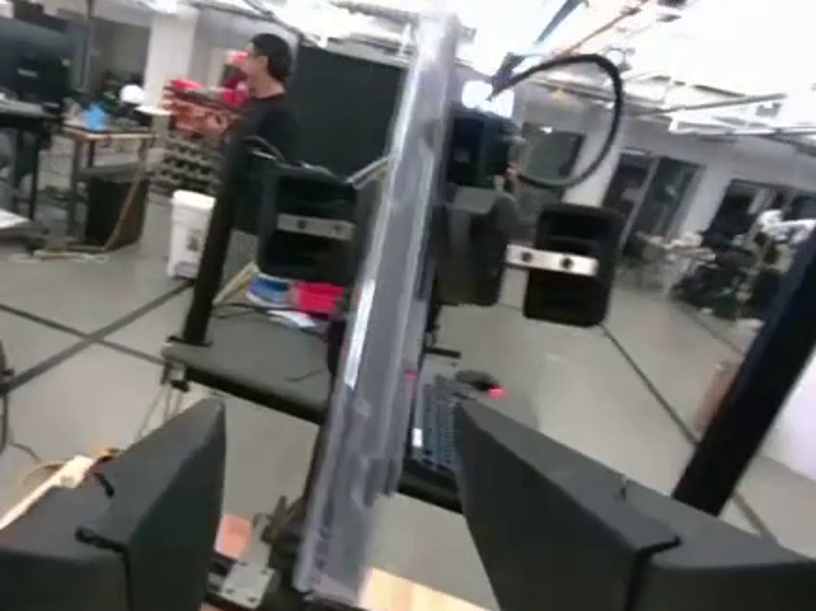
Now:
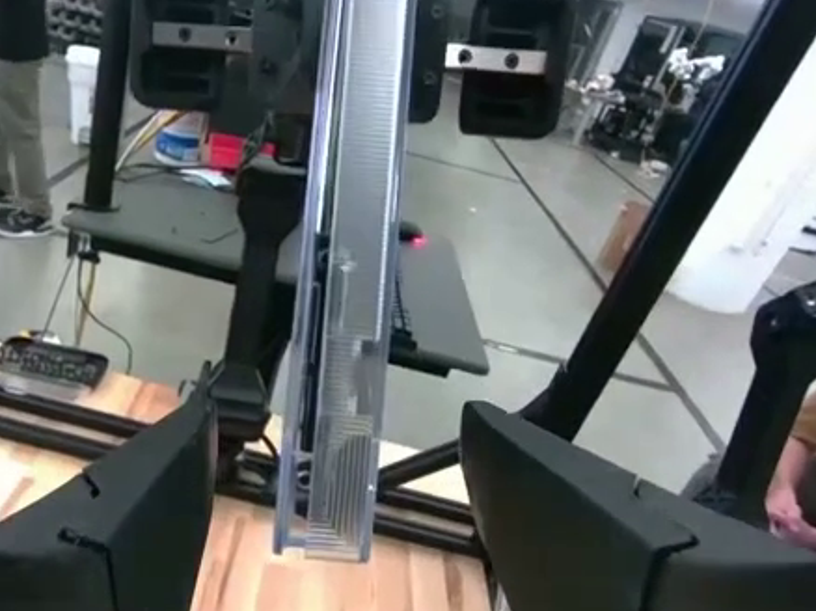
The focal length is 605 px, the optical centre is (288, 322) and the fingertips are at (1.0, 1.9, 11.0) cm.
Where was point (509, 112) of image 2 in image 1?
[565, 304]
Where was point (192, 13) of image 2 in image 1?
[309, 210]
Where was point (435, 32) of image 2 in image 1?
[498, 238]
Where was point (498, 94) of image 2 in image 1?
[554, 289]
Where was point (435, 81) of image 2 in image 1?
[497, 274]
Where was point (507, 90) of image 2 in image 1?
[562, 286]
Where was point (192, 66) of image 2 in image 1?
[305, 247]
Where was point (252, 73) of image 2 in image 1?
[350, 257]
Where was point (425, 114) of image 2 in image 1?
[489, 299]
